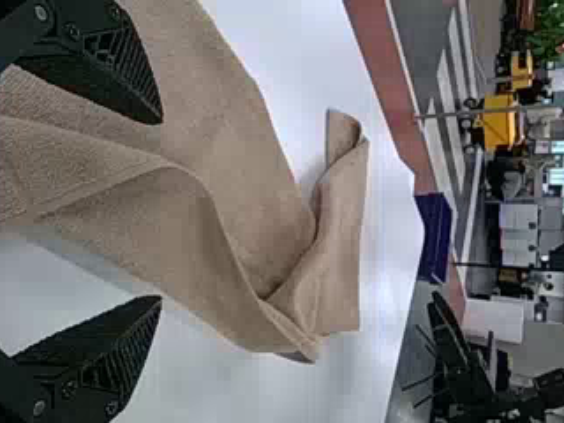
- Not the pixel distance, the real one: how far is the point at (330, 178) from the point at (550, 157)? Use cm.
= 913.3
- Not the pixel distance, the real one: how far is the point at (99, 163) from the point at (314, 37)? Use cm.
= 35.2
- Not the pixel distance, the real one: how far is the point at (110, 252) from the point at (175, 104)? Use cm.
= 12.9
- Which lies at the greater depth: the point at (175, 104) or the point at (314, 37)?
= point at (314, 37)
- Find the depth of the point at (99, 163). Use cm.
= 25.5
